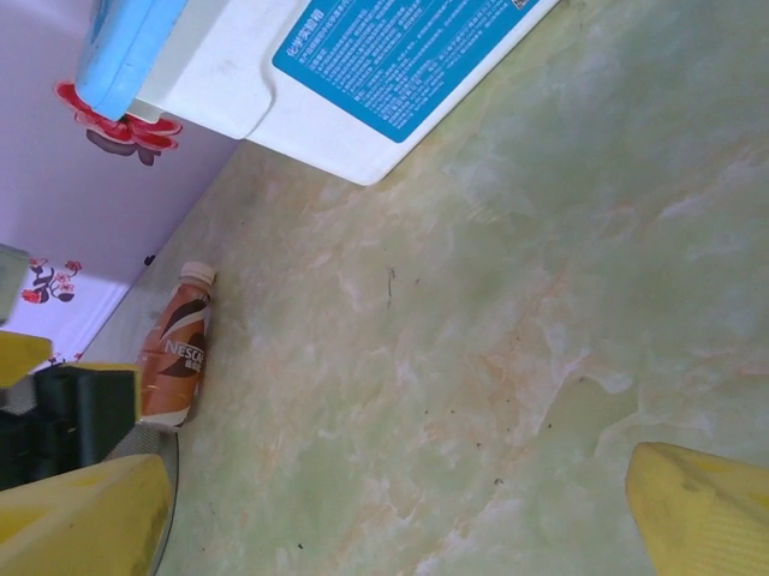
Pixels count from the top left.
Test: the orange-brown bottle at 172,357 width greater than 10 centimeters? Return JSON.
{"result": false}

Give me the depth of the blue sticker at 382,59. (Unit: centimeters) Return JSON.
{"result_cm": 25.0}

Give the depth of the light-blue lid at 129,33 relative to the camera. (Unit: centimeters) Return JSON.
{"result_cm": 19.0}

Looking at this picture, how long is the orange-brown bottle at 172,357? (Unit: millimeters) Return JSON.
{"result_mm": 163}

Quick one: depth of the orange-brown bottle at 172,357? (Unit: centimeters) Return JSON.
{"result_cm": 42.6}

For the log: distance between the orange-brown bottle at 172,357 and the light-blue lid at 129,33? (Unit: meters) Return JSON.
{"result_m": 0.303}

